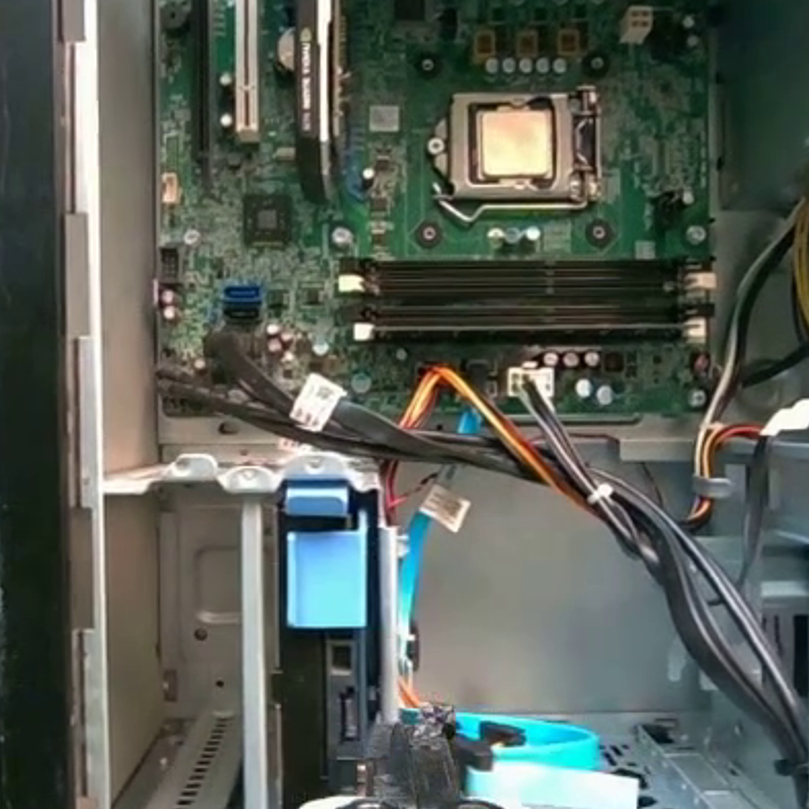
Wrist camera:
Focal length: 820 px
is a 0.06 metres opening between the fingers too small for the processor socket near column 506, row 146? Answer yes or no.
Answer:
no
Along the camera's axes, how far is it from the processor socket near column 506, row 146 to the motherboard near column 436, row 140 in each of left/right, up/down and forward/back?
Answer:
left: 0.030 metres, up: 0.003 metres, forward: 0.001 metres
